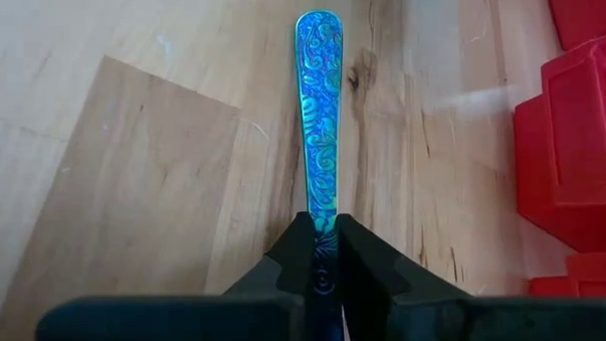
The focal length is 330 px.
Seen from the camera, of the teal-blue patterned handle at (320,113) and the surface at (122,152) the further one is the teal-blue patterned handle at (320,113).
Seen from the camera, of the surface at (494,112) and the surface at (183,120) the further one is the surface at (494,112).
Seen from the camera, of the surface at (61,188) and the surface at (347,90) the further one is the surface at (347,90).
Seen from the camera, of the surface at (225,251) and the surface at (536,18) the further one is the surface at (536,18).
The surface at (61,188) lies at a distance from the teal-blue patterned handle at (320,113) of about 8 centimeters.
